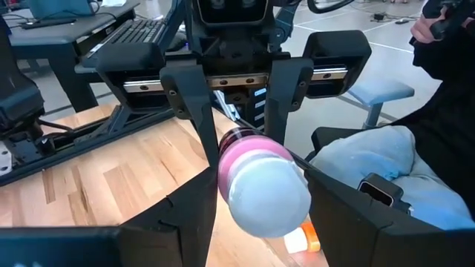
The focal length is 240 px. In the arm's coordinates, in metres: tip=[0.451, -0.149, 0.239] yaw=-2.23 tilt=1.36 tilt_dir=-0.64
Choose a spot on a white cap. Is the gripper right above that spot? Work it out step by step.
White cap: at (269, 193)
Going straight down, the gripper lands at: (261, 177)
Error right in the picture ≈ 0.002 m
Error up in the picture ≈ -0.027 m
Picture right, in the arm's axes = (cos(yaw), sin(yaw)) = (cos(-2.23), sin(-2.23)) = (-0.612, -0.790)
Picture up, in the arm's axes = (-sin(yaw), cos(yaw)) = (0.790, -0.612)
Move = error right * picture right + error up * picture up = 0.002 * (-0.612, -0.790) + (-0.027) * (0.790, -0.612) = (-0.023, 0.015) m
New position = tip + move = (0.451, -0.149) + (-0.023, 0.015) = (0.428, -0.134) m
Distance to move = sqrt((-0.023)^2 + 0.015^2) = 0.027 m
Lined up (within 0.02 m)? 0.027 >= 0.02, so no
